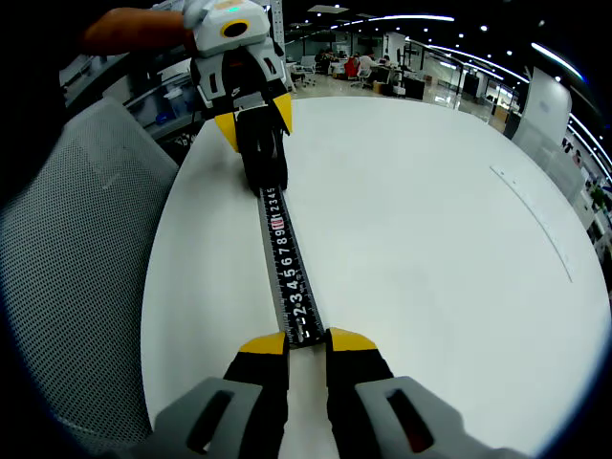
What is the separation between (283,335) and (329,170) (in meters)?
0.201

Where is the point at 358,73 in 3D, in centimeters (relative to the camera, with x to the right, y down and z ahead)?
(114.6, -381.2, 347.4)

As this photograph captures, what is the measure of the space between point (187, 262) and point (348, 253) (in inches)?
5.85

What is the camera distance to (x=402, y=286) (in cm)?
14.5

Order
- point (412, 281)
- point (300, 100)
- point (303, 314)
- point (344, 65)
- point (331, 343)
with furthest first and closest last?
point (344, 65) → point (300, 100) → point (412, 281) → point (303, 314) → point (331, 343)

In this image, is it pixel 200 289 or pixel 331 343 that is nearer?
pixel 331 343

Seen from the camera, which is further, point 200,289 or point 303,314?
point 200,289

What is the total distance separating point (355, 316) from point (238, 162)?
0.844 ft

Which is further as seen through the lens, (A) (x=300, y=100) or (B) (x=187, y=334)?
(A) (x=300, y=100)

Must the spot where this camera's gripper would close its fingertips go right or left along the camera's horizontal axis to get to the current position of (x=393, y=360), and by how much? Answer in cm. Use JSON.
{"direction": "right", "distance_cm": 5.4}

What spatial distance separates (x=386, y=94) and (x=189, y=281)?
4.731 metres

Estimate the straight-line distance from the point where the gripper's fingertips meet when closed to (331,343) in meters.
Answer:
0.033

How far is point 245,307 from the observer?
140 mm

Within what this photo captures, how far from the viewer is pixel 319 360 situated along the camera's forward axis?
0.375ft

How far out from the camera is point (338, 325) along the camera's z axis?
130mm

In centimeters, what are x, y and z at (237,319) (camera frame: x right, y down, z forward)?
(-5.3, 6.2, 13.4)

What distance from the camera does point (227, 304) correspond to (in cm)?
14.2

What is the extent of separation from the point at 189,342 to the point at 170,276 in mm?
69

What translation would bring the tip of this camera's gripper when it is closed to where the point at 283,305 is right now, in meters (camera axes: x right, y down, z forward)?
(-0.021, -0.017, 0.000)

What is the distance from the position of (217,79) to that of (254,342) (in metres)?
0.242

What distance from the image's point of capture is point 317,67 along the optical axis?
13.897 ft

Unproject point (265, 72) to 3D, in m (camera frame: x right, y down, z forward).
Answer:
(-0.048, -0.182, 0.165)

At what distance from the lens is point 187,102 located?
76.5 centimetres

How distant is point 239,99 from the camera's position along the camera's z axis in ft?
2.604

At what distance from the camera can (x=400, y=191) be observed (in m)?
0.215

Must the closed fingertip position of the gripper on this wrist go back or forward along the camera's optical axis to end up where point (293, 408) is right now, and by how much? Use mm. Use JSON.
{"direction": "back", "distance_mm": 31}

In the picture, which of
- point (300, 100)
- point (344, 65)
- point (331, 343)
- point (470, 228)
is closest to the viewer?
point (331, 343)
